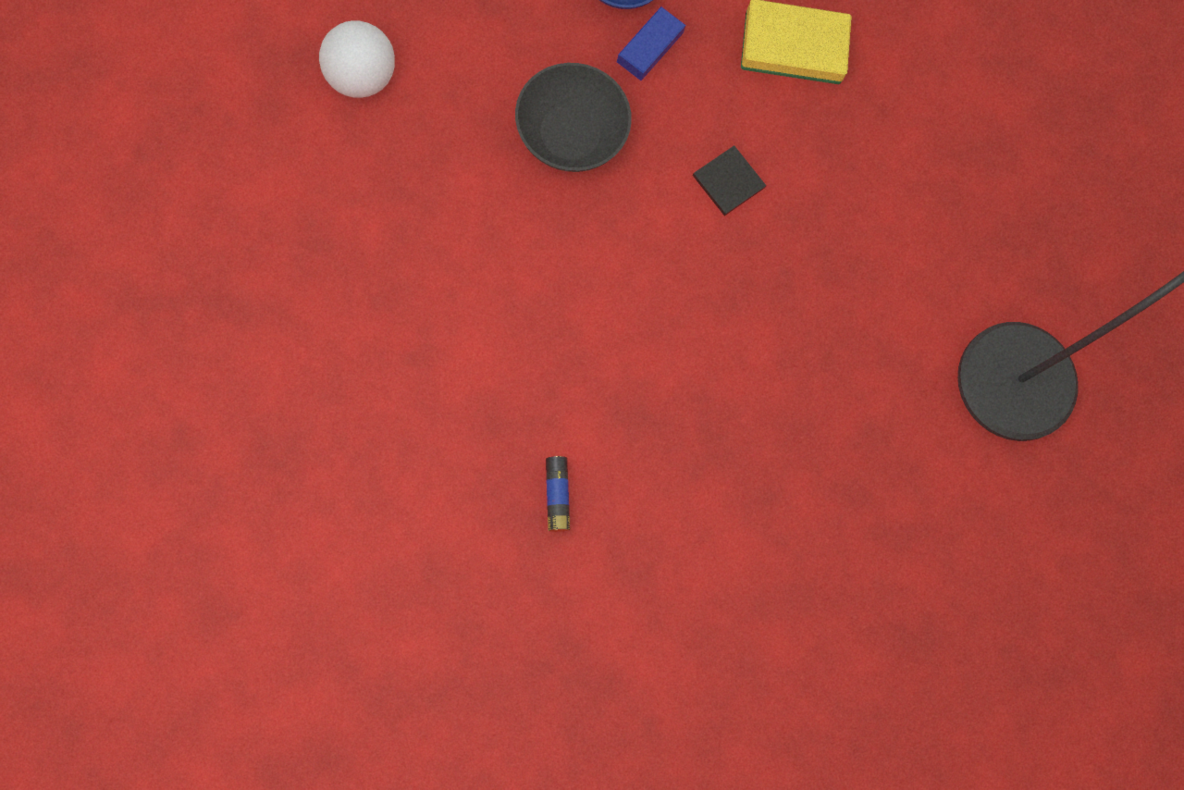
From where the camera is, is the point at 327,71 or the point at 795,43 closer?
the point at 327,71

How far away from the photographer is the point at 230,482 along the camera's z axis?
118.4 cm

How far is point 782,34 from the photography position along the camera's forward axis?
131.7 centimetres

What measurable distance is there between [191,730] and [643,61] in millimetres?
789

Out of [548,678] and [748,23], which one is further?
[748,23]

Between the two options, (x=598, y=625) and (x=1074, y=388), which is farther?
(x=1074, y=388)

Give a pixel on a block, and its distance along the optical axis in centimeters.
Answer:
(650,43), 130.6 centimeters

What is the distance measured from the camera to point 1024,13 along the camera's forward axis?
137.9cm

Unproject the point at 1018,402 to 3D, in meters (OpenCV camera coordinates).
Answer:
(0.428, 0.008, 1.256)

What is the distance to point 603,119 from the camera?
1.29m

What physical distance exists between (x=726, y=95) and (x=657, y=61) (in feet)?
0.27

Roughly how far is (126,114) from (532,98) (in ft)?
1.34

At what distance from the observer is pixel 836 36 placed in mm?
1322

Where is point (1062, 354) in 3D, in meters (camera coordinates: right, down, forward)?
(0.442, -0.038, 1.176)

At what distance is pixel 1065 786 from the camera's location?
1.19 metres

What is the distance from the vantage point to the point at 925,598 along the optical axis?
1.22 metres

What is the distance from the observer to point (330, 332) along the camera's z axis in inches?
48.25

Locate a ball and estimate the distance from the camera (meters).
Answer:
(356, 59), 1.217 meters

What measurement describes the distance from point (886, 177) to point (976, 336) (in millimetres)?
193
